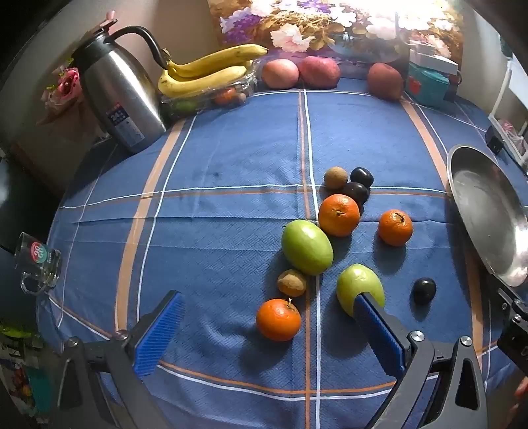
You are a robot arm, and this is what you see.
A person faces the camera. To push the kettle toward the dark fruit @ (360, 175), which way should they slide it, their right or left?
Left

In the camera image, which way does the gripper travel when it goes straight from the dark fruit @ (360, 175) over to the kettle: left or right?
Left

